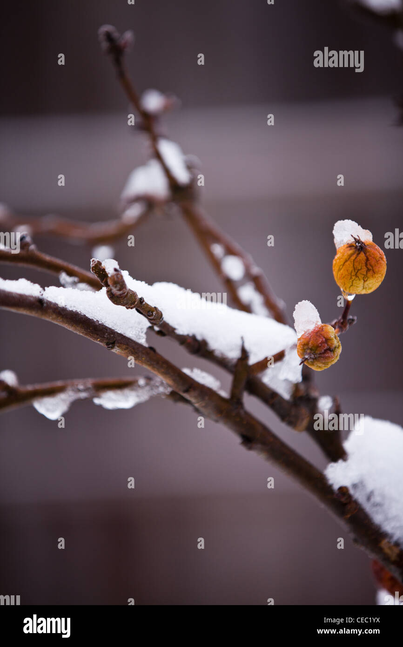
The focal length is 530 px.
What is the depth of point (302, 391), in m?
0.16
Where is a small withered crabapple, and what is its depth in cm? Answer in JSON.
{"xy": [357, 259], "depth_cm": 11.7}
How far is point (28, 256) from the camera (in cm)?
14.1
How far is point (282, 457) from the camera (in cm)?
15.6
